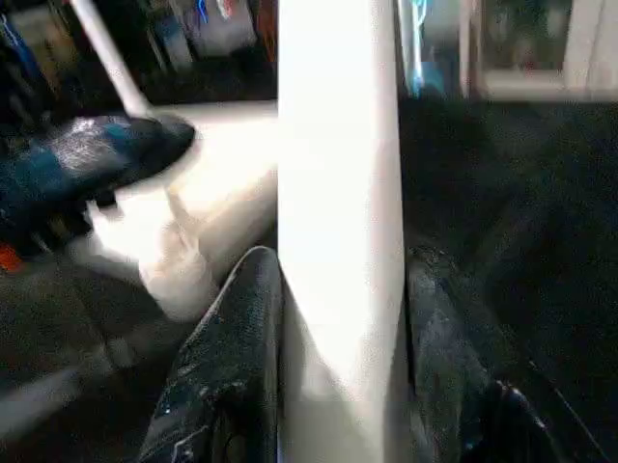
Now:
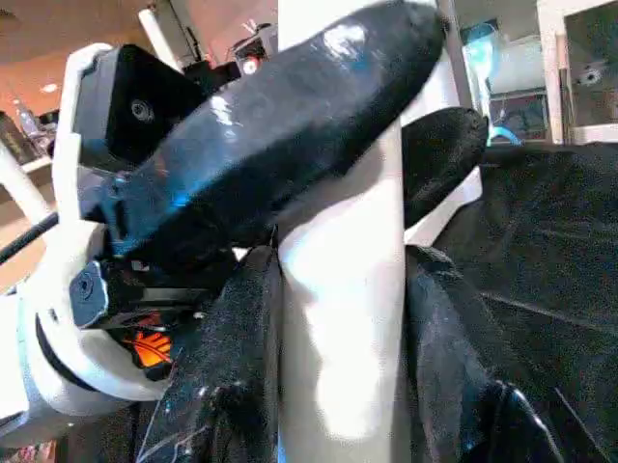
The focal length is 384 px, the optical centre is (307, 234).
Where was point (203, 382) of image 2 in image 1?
on the gripper
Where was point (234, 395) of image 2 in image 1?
on the gripper
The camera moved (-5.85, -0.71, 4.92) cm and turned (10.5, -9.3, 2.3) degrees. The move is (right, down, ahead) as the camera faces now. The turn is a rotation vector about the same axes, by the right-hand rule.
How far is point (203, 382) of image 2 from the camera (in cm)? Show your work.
Same point in image 1: it moves with the camera, so can't triangulate
Depth ≈ 6.2 cm
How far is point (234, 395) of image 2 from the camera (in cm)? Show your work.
Same point in image 1: it moves with the camera, so can't triangulate
Depth ≈ 6.1 cm
